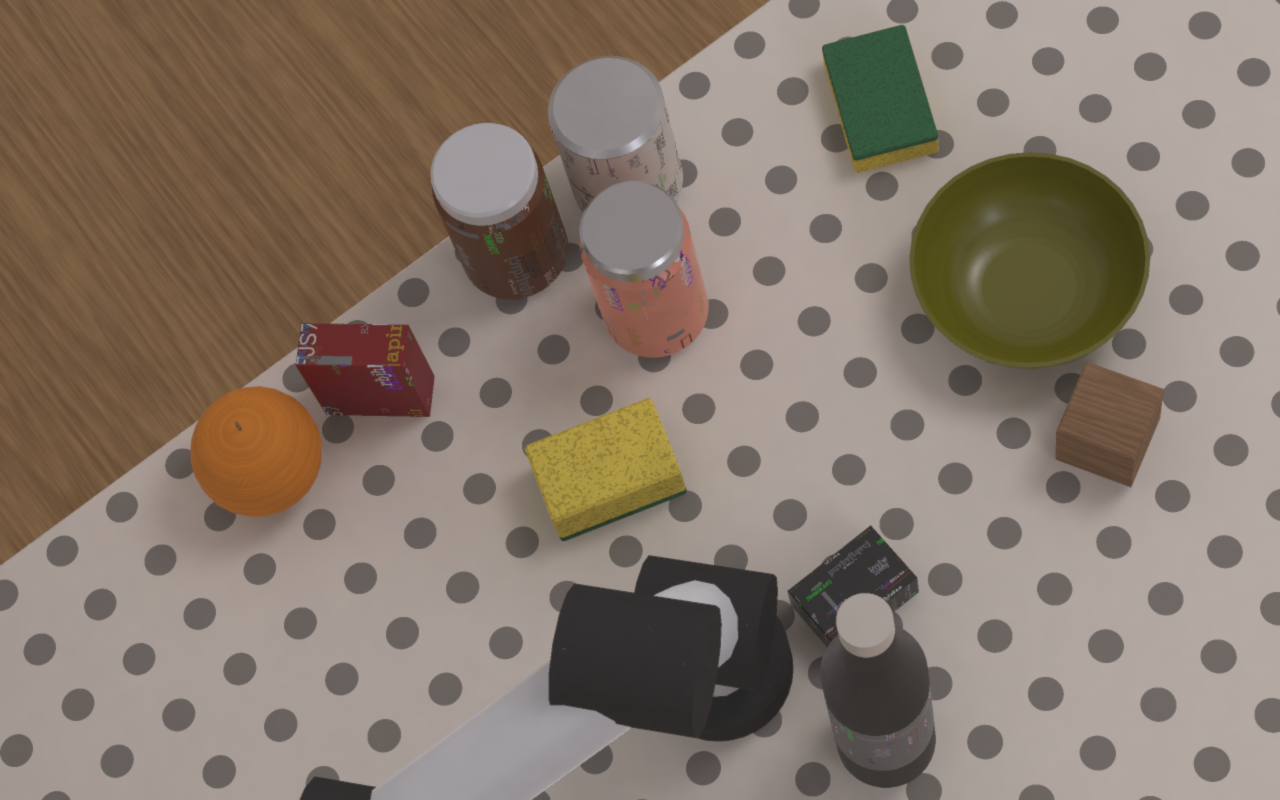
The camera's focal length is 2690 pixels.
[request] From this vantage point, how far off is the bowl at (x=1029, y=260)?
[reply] 1.73 m
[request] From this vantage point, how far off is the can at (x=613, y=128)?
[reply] 1.68 m
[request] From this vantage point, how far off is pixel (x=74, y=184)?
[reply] 2.90 m
